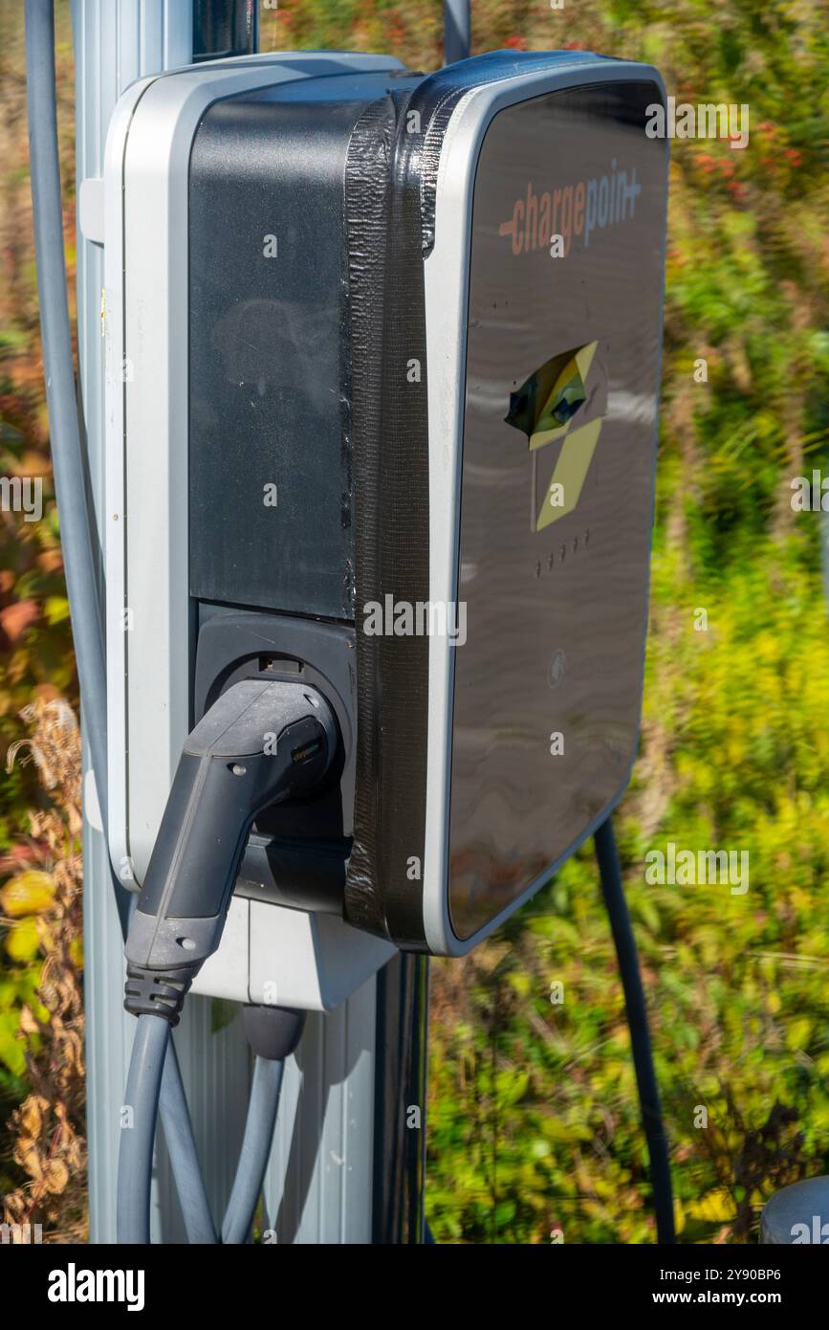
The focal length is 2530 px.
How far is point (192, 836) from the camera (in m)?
1.242
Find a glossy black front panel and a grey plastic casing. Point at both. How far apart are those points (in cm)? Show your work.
Glossy black front panel: pixel (556, 483), depth ≈ 138.8 cm
Grey plastic casing: pixel (164, 504), depth ≈ 127.5 cm
Difference in the image plane ≈ 20.4 cm
Depth difference = 138.8 - 127.5 = 11.3 cm
Straight-line distance = √(difference in the image plane² + depth difference²) = √(20.4² + 11.3²) = 23.3 cm
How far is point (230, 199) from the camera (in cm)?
124.4
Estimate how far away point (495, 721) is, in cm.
133.1
